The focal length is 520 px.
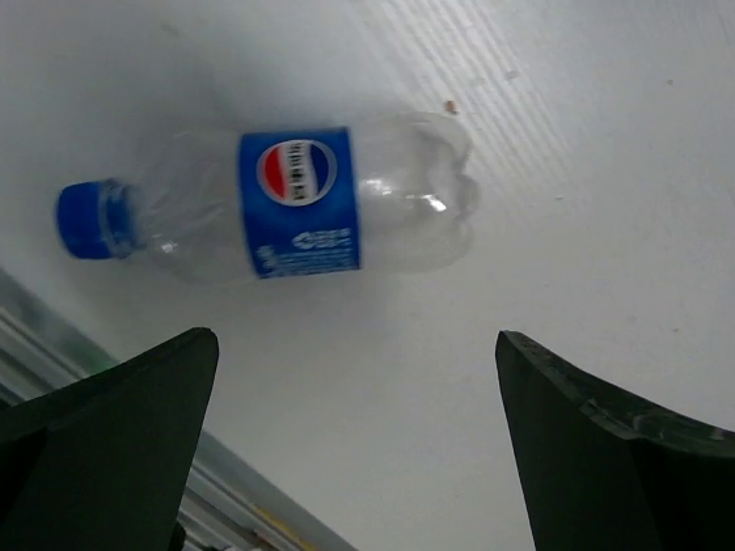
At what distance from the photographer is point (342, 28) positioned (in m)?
0.21

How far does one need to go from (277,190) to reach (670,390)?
0.27 metres

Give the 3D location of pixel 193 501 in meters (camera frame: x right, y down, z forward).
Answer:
(-0.106, 0.138, 0.310)

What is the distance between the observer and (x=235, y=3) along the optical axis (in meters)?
0.20

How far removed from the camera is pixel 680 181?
25.3cm

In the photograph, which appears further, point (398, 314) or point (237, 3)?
point (398, 314)

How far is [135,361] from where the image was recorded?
0.12 meters

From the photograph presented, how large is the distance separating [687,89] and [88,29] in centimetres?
26.0

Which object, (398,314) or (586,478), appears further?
(398,314)

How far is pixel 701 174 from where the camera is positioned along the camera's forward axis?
0.828 feet

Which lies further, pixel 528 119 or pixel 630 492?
pixel 528 119

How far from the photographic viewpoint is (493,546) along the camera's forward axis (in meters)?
0.35

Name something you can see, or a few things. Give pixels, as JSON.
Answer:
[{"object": "clear blue-labelled bottle", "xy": [298, 203]}]

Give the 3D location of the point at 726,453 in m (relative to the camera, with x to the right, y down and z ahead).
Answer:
(0.041, 0.020, 0.058)

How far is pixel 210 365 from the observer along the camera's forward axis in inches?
5.82

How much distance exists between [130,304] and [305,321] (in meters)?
0.09

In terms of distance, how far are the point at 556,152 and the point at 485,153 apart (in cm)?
3.4

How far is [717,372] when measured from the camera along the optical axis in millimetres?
307
